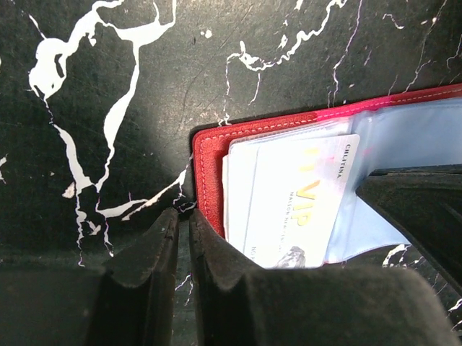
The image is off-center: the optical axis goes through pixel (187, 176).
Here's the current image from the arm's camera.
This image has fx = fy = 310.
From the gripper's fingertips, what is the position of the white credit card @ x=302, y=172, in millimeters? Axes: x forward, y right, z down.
(-2, 57, -19)
